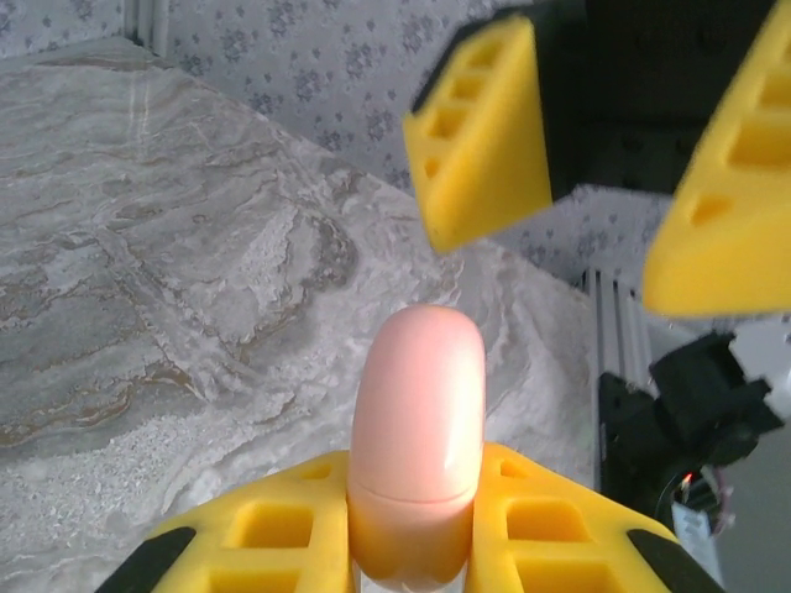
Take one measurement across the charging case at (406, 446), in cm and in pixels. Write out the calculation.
Real size: about 1.9 cm
Opposite edges: (352, 440), (482, 455)
Size in the image = sqrt((482 - 352)^2 + (455 - 440)^2) = 131 px
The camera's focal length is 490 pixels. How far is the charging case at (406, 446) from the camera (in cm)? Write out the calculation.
Depth = focal length * real size / size in the image = 490 * 1.9 / 131 = 7.1 cm
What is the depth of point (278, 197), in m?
0.536
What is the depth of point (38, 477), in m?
0.274
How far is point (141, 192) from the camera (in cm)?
45.8
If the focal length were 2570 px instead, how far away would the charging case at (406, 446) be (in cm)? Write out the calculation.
Depth = focal length * real size / size in the image = 2570 * 1.9 / 131 = 37.3 cm
